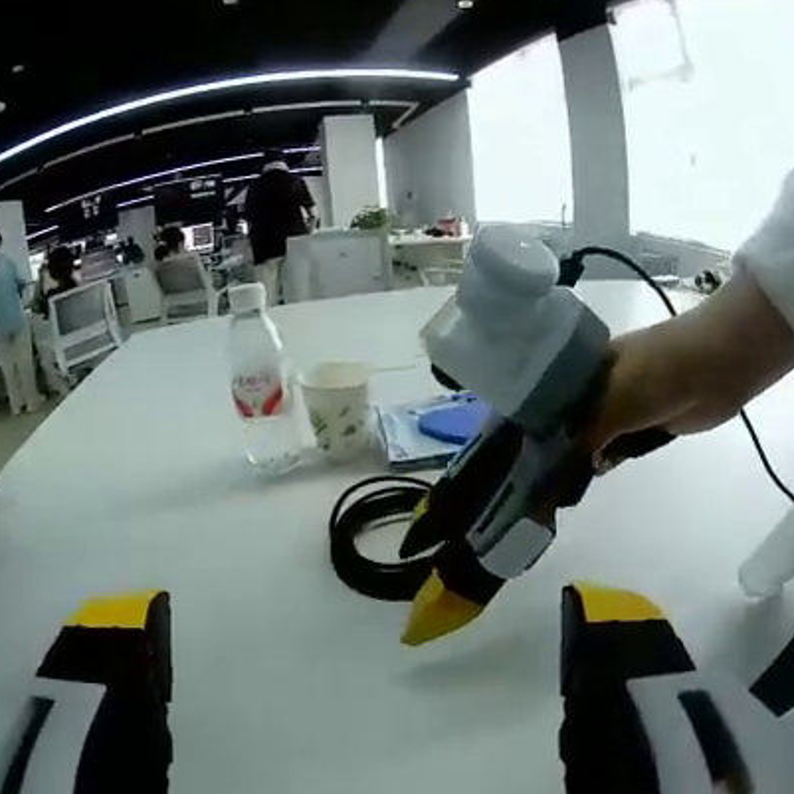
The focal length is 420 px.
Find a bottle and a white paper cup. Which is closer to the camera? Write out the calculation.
Bottle: pixel (258, 363), depth ≈ 34.6 cm
White paper cup: pixel (345, 434), depth ≈ 38.8 cm
Compare the depths: 34.6 < 38.8
Closer to the camera: bottle
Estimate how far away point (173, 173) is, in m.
4.984
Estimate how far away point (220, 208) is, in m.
3.212
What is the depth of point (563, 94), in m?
2.320
